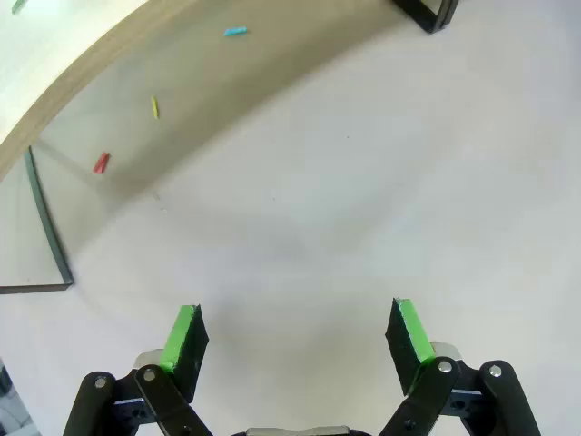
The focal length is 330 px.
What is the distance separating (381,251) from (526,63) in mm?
227

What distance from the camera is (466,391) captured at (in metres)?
0.082

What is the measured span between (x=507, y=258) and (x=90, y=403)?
266 mm

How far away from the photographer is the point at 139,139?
26.0cm

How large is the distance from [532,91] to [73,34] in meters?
0.327

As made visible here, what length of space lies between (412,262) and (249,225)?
0.122 metres

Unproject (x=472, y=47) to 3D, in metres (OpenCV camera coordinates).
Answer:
(0.160, -0.154, 0.230)

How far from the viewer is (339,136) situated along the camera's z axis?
23.8 centimetres

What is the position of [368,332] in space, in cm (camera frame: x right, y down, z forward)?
(5.6, 7.9, 22.3)

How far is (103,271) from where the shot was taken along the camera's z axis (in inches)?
10.03

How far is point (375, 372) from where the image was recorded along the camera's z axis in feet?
0.721

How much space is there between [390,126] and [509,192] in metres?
0.108

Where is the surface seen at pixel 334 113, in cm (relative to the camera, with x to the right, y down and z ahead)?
(3.4, -8.3, 24.0)

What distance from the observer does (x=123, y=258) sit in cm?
25.3

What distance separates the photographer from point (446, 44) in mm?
233

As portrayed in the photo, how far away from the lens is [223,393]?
23.2 centimetres

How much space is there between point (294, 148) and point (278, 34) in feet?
0.353

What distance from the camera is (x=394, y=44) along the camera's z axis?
239 mm

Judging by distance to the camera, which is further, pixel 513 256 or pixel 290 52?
pixel 290 52

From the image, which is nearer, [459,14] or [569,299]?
[569,299]

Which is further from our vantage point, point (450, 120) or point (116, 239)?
point (116, 239)
